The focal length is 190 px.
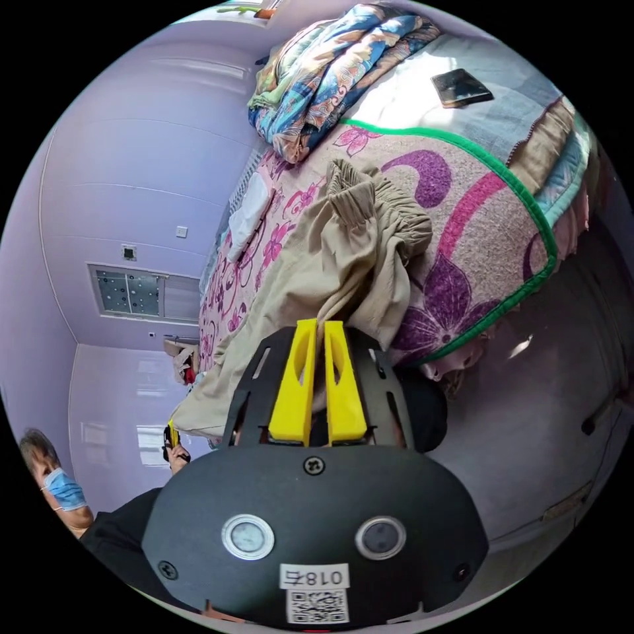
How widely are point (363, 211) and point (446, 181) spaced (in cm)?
9.9

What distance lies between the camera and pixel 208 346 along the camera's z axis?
91.0 cm

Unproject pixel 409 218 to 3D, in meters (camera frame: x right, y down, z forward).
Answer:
(0.068, -0.078, 0.118)

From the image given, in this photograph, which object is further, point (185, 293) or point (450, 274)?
point (185, 293)

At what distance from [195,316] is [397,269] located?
243.9cm

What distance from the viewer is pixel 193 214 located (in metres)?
1.093

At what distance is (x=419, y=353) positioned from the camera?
0.536 feet

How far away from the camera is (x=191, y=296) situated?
1.729m

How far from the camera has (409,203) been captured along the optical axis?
121mm

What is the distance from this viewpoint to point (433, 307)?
14.8cm

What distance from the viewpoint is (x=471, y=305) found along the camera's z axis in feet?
0.433

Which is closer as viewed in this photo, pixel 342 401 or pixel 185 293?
pixel 342 401

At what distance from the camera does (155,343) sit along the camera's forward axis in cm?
198.2

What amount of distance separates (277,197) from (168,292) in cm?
184.3

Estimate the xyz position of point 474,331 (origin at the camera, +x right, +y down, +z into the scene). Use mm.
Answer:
(145, 8, 138)

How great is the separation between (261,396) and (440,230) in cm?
18.1

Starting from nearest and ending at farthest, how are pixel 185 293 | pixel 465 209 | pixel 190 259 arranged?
pixel 465 209 < pixel 190 259 < pixel 185 293

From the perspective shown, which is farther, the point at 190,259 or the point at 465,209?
the point at 190,259

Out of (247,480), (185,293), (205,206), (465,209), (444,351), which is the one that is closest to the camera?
(247,480)

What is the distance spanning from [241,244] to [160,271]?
151.0 cm

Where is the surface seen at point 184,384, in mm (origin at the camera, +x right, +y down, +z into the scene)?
(-1900, 877, 2131)

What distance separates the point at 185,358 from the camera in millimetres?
2053

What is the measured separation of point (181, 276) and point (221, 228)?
782 millimetres
